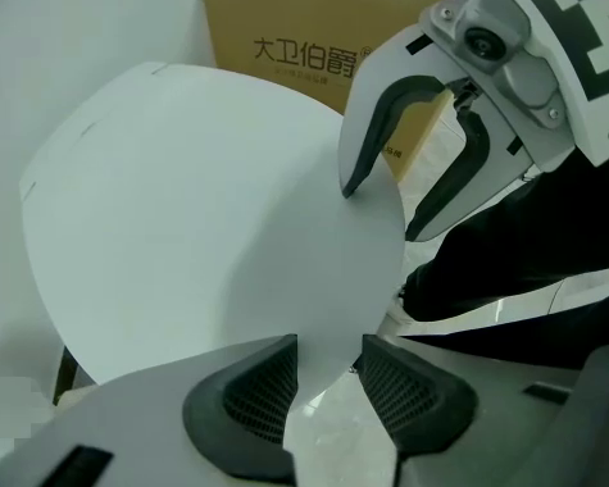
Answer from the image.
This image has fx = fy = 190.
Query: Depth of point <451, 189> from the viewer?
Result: Roughly 92mm from the viewpoint.
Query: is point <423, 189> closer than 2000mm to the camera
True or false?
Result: true
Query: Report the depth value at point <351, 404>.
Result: Point <351, 404> sits about 498mm away.
